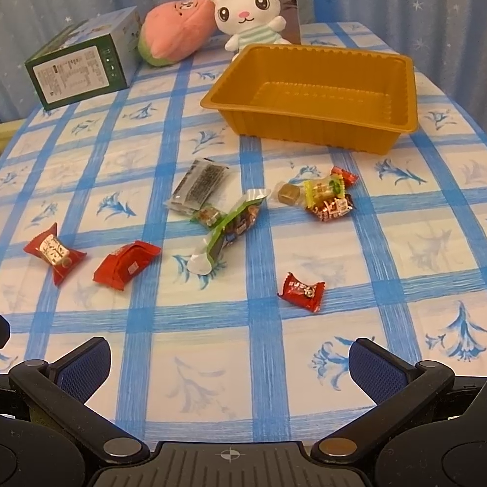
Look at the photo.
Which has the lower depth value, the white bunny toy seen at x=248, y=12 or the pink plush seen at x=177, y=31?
The white bunny toy, I think.
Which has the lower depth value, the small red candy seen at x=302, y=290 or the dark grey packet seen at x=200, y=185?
The small red candy, I think.
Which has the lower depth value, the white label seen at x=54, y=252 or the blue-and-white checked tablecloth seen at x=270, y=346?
The blue-and-white checked tablecloth, I think.
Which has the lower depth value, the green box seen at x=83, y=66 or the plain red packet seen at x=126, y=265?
The plain red packet, I think.
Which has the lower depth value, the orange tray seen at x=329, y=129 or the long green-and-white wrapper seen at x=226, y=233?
The long green-and-white wrapper, I think.
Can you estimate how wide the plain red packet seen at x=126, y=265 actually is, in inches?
That'd be about 1.4 inches.
